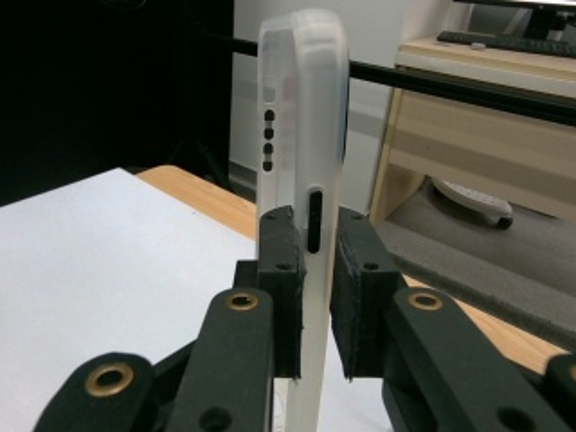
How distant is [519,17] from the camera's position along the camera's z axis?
5.459 feet

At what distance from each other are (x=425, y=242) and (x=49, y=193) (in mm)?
1404

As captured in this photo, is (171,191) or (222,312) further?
(171,191)

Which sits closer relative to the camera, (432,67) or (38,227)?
(38,227)

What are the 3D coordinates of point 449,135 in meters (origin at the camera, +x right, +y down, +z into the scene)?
(0.537, -0.267, 1.313)

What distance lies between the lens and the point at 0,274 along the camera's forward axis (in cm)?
41.2

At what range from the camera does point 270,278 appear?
0.078 metres

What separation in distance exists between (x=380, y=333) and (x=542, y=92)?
4.130 ft

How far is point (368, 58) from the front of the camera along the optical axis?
1.327m

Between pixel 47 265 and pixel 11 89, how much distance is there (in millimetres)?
874

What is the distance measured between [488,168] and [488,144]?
0.258ft

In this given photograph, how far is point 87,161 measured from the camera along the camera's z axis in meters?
1.301

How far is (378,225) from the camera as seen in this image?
169.9 cm

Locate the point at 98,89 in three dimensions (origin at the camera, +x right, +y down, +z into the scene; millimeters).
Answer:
(-612, -409, 1236)

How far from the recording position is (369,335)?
8.2 centimetres

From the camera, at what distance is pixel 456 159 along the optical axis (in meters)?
1.335

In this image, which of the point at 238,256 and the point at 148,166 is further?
the point at 148,166
